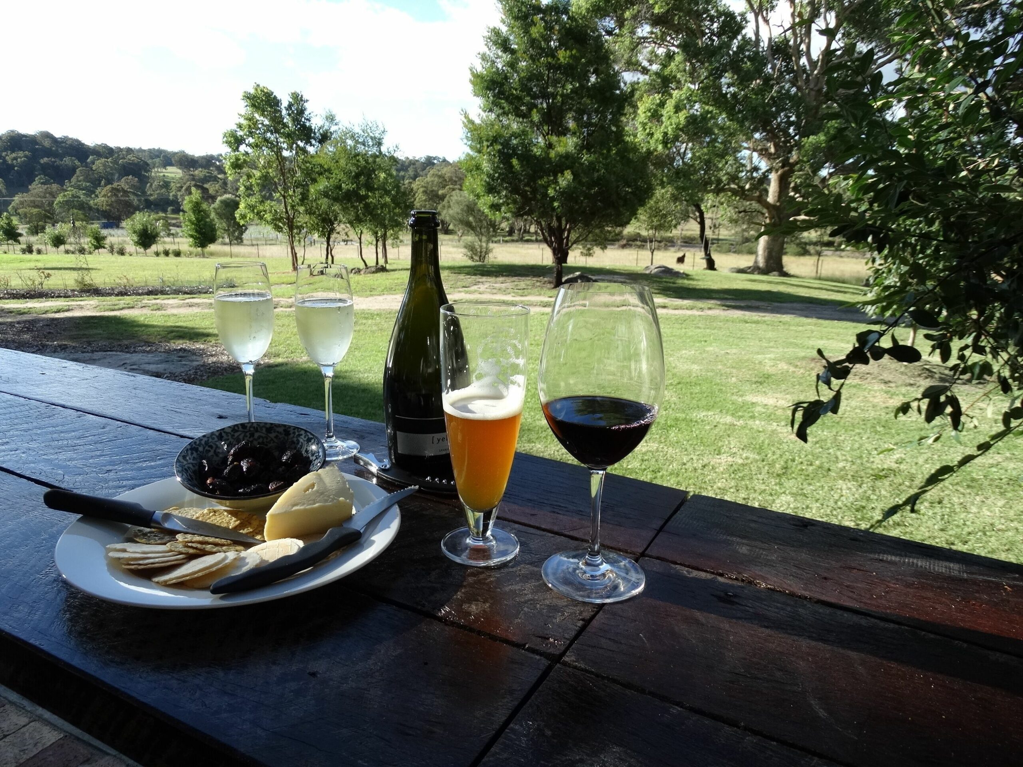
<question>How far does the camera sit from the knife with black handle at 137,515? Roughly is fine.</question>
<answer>Maybe 65 cm.</answer>
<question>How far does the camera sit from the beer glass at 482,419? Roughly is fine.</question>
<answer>Maybe 63 cm.</answer>
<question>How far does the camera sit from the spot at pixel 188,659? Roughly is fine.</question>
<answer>Maybe 53 cm.</answer>
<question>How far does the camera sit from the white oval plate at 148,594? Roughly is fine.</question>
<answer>Maybe 56 cm.</answer>
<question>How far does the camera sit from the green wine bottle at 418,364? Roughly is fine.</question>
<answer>Maybe 88 cm.</answer>
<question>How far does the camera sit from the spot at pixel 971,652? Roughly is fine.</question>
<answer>Maybe 57 cm.</answer>
